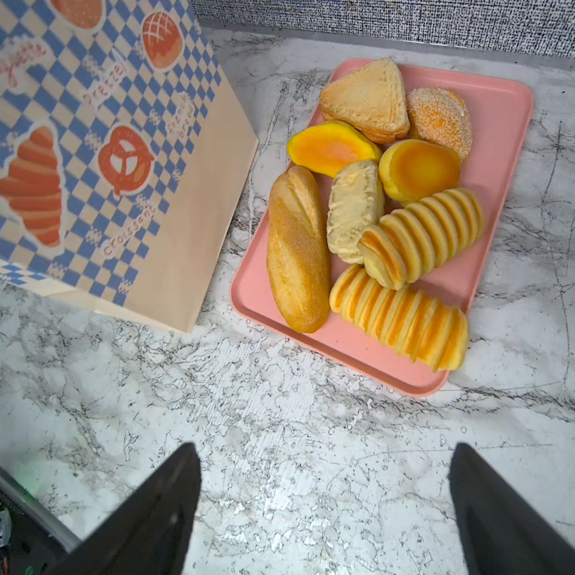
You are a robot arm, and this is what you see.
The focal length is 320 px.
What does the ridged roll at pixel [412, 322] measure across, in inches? about 2.3 inches
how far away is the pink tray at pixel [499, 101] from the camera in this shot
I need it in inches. about 16.2 inches
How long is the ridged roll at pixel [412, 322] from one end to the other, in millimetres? about 141 millimetres
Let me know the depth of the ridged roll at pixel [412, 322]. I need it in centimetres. about 31.2 centimetres
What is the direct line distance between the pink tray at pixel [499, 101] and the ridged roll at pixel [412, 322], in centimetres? about 30.2 centimetres
